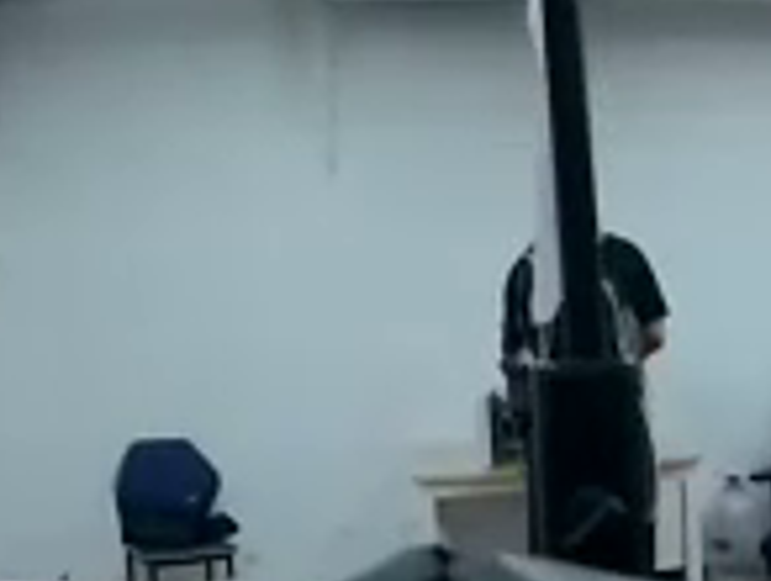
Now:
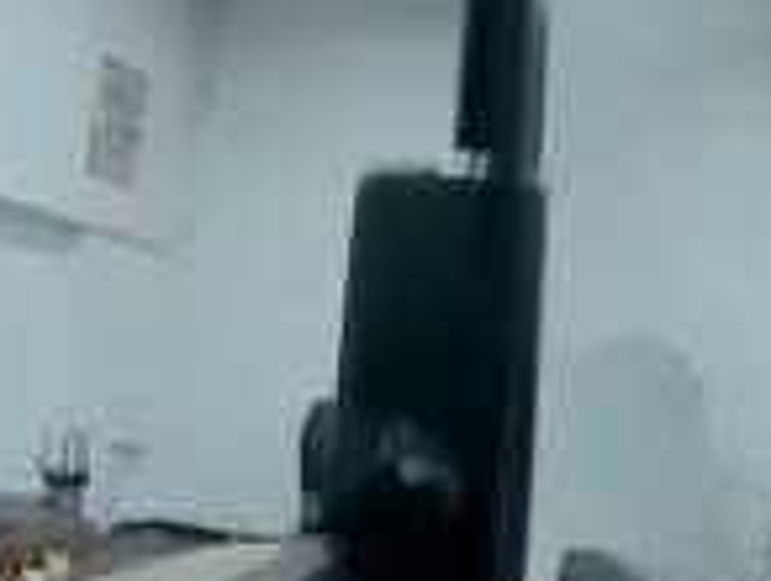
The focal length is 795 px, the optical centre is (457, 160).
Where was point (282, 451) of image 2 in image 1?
[99, 504]
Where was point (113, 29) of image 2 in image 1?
out of view
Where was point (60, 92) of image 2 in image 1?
out of view
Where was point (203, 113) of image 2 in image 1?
out of view
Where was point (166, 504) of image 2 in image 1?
out of view
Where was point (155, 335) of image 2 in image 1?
out of view
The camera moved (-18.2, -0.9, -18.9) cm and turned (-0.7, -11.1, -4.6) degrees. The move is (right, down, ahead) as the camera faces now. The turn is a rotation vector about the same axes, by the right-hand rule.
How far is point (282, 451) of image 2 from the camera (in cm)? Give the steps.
Match in image 1: (99, 504)
Lens distortion: too large to triangulate
Estimated depth ≈ 371.8 cm
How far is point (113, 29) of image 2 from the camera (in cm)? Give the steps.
Match in image 1: out of view, so can't triangulate
Estimated depth ≈ 343.4 cm
